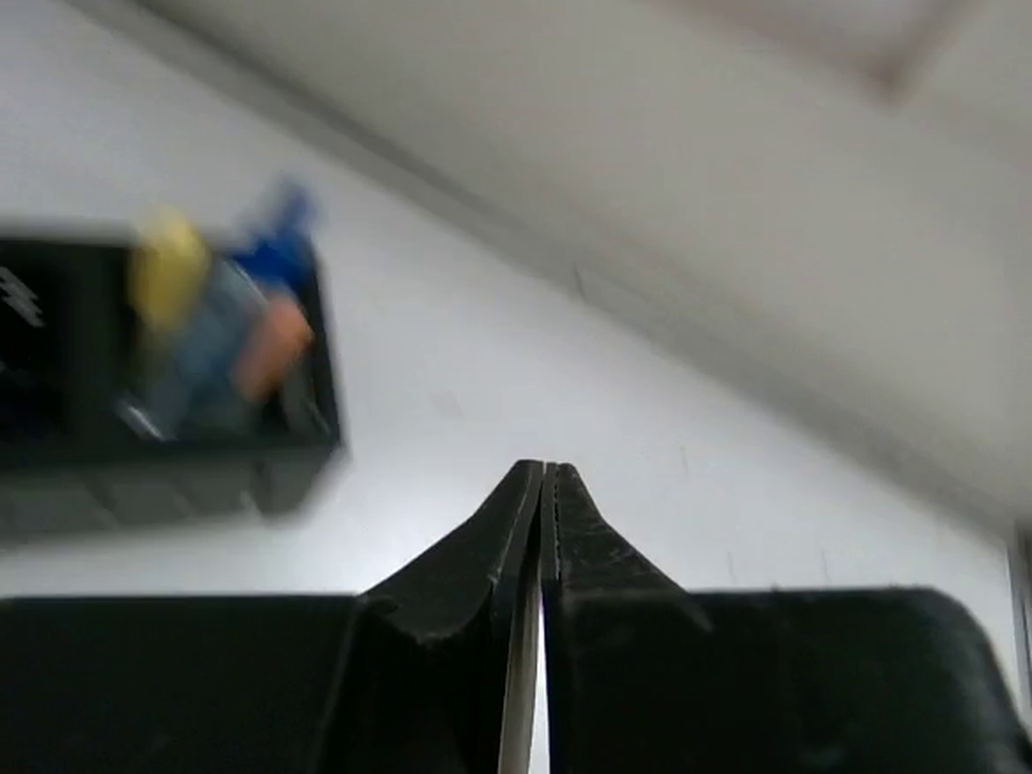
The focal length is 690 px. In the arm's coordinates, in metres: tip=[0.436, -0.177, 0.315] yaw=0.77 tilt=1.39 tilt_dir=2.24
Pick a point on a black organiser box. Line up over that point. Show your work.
Black organiser box: at (76, 469)
Where the gripper would land: (294, 645)
Gap right in the picture: about -0.108 m
Gap up in the picture: about 0.041 m
Picture right, in the arm's axes = (cos(yaw), sin(yaw)) = (cos(0.77), sin(0.77)) = (0.718, 0.696)
Picture up, in the arm's axes = (-sin(yaw), cos(yaw)) = (-0.696, 0.718)
Move = gap right * picture right + gap up * picture up = -0.108 * (0.718, 0.696) + 0.041 * (-0.696, 0.718) = (-0.106, -0.046) m
New position = tip + move = (0.436, -0.177) + (-0.106, -0.046) = (0.330, -0.223) m
Distance to move = sqrt((-0.106)^2 + (-0.046)^2) = 0.116 m
Already lined up (within 0.02 m)? 0.116 >= 0.02, so no
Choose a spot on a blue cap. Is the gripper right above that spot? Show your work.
Blue cap: at (280, 257)
Where the gripper would land: (294, 645)
Gap right in the picture: about -0.057 m
Gap up in the picture: about 0.144 m
Picture right, in the arm's axes = (cos(yaw), sin(yaw)) = (cos(0.77), sin(0.77)) = (0.718, 0.696)
Picture up, in the arm's axes = (-sin(yaw), cos(yaw)) = (-0.696, 0.718)
Move = gap right * picture right + gap up * picture up = -0.057 * (0.718, 0.696) + 0.144 * (-0.696, 0.718) = (-0.141, 0.064) m
New position = tip + move = (0.436, -0.177) + (-0.141, 0.064) = (0.295, -0.113) m
Distance to move = sqrt((-0.141)^2 + 0.064^2) = 0.155 m
Lined up (within 0.02 m)? 0.155 >= 0.02, so no
